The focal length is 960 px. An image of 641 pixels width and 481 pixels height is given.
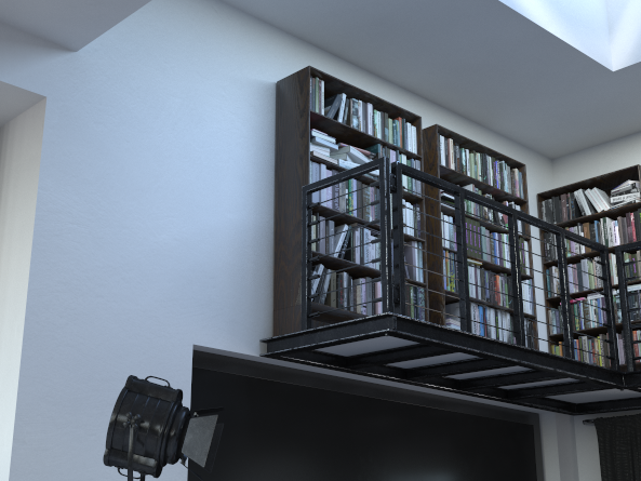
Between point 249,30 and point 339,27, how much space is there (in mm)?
591

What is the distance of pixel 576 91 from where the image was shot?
6886mm

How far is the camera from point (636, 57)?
6511 millimetres

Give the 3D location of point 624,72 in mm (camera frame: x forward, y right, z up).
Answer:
(6634, 2049, 1135)

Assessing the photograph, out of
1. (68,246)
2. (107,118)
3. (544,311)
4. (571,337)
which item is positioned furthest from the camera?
(544,311)

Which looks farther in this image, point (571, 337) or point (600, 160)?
point (600, 160)

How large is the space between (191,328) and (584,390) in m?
2.80

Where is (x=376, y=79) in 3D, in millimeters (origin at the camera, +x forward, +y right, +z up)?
(6624, 383, 1109)

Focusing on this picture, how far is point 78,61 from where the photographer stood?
191 inches

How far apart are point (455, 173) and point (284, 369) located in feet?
6.26

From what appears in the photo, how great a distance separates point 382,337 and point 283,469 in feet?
3.16

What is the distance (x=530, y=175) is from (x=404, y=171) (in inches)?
117

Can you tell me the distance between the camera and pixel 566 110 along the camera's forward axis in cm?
719

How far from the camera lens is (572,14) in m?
6.38

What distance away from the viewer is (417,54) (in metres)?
6.36

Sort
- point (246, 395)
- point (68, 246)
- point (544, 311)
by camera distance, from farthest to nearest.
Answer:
point (544, 311) → point (246, 395) → point (68, 246)

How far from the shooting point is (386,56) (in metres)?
6.38

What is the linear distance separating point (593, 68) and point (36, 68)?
149 inches

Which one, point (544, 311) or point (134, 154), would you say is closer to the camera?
point (134, 154)

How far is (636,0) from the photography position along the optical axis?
6.61 meters

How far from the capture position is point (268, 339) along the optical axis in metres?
5.28

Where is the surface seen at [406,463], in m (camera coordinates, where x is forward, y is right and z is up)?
(6.15, 0.54, -1.41)

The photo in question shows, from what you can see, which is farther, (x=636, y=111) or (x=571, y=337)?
(x=636, y=111)
